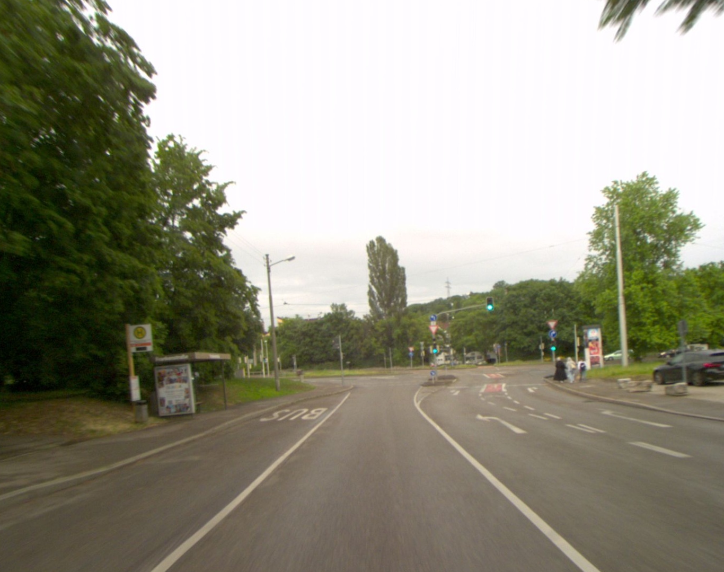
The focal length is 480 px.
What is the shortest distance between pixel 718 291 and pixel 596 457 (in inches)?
3216

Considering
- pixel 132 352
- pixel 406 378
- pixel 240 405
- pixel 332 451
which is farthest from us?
pixel 406 378

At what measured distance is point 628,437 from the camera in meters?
9.50

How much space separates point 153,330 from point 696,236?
142ft

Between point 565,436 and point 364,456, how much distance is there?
4.60 meters

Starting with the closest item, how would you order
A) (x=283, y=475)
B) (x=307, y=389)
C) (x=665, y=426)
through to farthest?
(x=283, y=475) → (x=665, y=426) → (x=307, y=389)

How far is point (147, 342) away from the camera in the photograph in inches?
646

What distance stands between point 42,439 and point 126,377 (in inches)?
206

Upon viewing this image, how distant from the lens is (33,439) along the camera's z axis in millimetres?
13131

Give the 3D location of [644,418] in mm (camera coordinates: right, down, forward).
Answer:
(7573, 3524, 12360)

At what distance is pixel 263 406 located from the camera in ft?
77.6

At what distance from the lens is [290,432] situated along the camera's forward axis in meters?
13.8

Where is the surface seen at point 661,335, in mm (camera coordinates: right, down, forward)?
(24349, 4161, 38670)

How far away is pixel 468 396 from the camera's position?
2375 centimetres

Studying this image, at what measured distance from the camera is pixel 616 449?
27.6 ft

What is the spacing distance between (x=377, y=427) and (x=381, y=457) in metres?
4.70

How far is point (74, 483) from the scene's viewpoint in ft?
24.6

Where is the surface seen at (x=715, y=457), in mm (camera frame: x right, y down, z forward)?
(5595, 2704, 7162)

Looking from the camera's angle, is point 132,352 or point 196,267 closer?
point 132,352

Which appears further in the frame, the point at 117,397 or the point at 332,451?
the point at 117,397

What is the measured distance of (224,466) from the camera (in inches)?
349

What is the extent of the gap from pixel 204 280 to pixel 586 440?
20.3 meters

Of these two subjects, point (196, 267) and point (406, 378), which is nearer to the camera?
point (196, 267)
